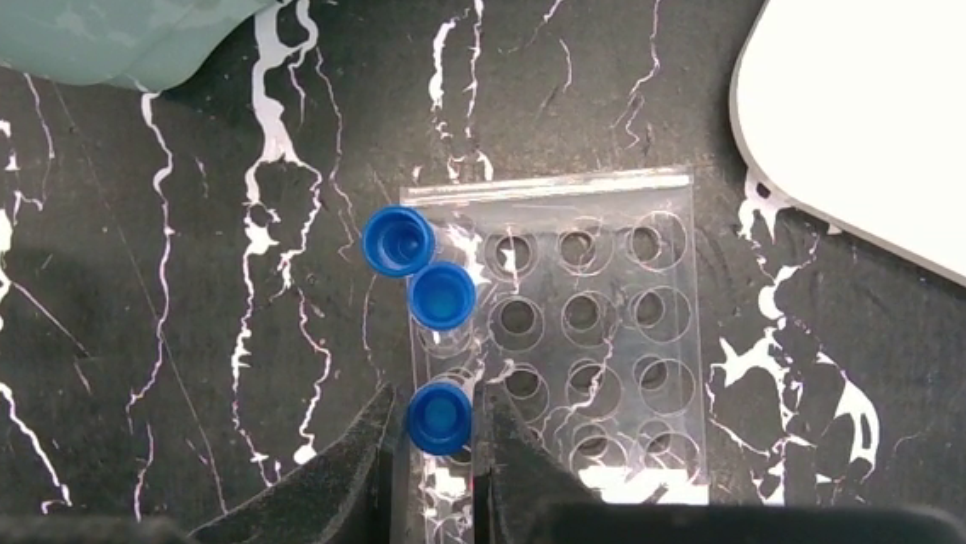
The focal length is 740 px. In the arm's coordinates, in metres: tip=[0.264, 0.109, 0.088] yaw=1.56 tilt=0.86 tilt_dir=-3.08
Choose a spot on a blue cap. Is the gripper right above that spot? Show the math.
Blue cap: pixel (400, 242)
Going straight down, the gripper lands at: (471, 367)
Error right in the image: about -0.006 m
Error up in the image: about 0.031 m
Image right, in the arm's axes = (cos(yaw), sin(yaw)) = (cos(1.56), sin(1.56)) = (0.011, 1.000)
Image up, in the arm's axes = (-sin(yaw), cos(yaw)) = (-1.000, 0.011)
Move = error right * image right + error up * image up = -0.006 * (0.011, 1.000) + 0.031 * (-1.000, 0.011) = (-0.031, -0.006) m
Target = tip + move = (0.264, 0.109) + (-0.031, -0.006) = (0.233, 0.103) m
Distance to move = sqrt((-0.031)^2 + (-0.006)^2) = 0.032 m
Lined up (within 0.02 m)? 0.032 >= 0.02, so no
